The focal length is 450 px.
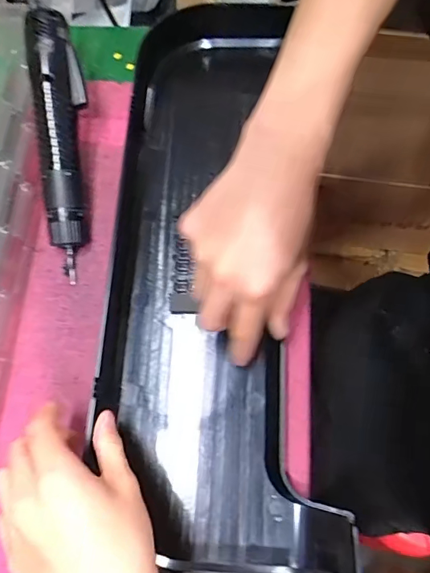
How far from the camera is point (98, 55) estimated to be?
487 mm

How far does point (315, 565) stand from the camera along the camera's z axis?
308 mm

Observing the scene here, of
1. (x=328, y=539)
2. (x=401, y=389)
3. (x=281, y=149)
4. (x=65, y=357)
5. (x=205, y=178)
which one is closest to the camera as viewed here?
(x=281, y=149)

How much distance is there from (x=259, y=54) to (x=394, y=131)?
23.8 centimetres

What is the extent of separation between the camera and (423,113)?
0.554 m

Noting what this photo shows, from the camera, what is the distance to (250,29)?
452mm

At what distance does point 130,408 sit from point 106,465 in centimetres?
7.1

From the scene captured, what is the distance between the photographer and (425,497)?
1.618 ft

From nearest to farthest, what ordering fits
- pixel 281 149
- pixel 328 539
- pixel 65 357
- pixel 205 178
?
pixel 281 149, pixel 328 539, pixel 65 357, pixel 205 178

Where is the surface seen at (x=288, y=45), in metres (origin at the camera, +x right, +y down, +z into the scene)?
(0.047, -0.154, 0.290)

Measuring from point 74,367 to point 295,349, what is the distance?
0.183 meters

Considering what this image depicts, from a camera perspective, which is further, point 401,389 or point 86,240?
point 401,389

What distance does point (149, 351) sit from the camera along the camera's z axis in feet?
1.230

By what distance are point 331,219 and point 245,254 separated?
59.2 centimetres

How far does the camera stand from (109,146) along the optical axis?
44.0cm

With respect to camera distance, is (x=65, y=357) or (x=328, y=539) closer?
(x=328, y=539)

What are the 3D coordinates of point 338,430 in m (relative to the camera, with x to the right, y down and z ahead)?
(0.147, 0.173, 0.532)

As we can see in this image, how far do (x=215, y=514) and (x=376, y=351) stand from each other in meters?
0.300

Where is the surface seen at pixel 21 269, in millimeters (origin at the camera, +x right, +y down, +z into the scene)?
(-171, -15, 409)

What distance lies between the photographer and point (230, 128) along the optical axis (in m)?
0.441

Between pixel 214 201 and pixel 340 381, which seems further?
pixel 340 381

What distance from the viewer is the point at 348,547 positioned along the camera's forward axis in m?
0.306

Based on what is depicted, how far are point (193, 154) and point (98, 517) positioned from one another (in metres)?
0.317
